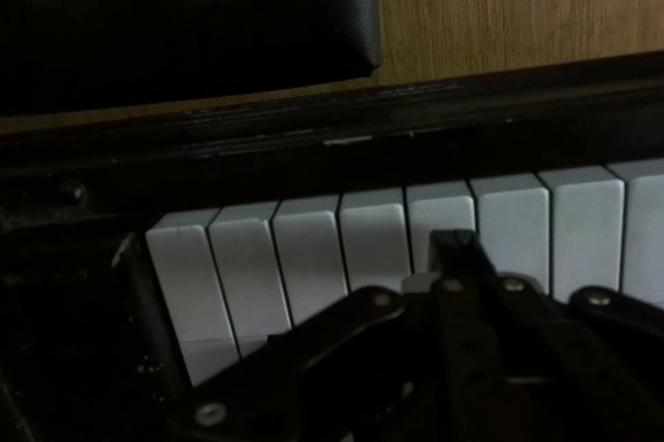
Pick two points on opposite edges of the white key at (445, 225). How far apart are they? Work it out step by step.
True span: about 2.2 cm
Edges: (410, 229), (475, 222)
Apparent span = sqrt((475 - 410)^2 + (229 - 222)^2) = 65 px
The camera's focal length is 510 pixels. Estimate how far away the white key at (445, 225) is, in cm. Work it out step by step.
Depth = focal length * true span / apparent span = 510 * 2.2 / 65 = 17.3 cm
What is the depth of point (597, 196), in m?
0.165
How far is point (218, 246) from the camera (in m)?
0.177
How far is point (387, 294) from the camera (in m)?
0.121
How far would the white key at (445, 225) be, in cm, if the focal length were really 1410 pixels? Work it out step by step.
Depth = focal length * true span / apparent span = 1410 * 2.2 / 65 = 47.7 cm
